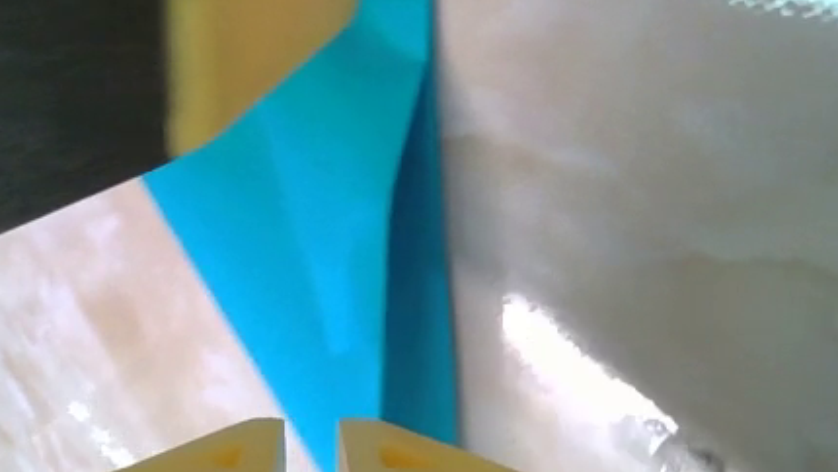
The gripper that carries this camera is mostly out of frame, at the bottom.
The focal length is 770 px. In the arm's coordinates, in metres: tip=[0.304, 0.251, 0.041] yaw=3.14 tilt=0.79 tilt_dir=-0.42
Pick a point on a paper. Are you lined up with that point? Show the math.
Paper: pixel (328, 178)
Where the gripper would land if lowered vertically: (460, 369)
Gap right in the picture ≈ -0.026 m
Gap up in the picture ≈ 0.027 m
Picture right, in the arm's axes = (cos(yaw), sin(yaw)) = (cos(3.14), sin(3.14)) = (-1.000, 0.002)
Picture up, in the arm's axes = (-sin(yaw), cos(yaw)) = (-0.002, -1.000)
Move = gap right × picture right + gap up × picture up = -0.026 × (-1.000, 0.002) + 0.027 × (-0.002, -1.000) = (0.026, -0.027) m
New position = tip + move = (0.304, 0.251) + (0.026, -0.027) = (0.330, 0.224) m
Length of the move = √(0.026² + (-0.027)²) = 0.037 m
Lined up (within 0.02 m)? 0.037 ≥ 0.02, so no
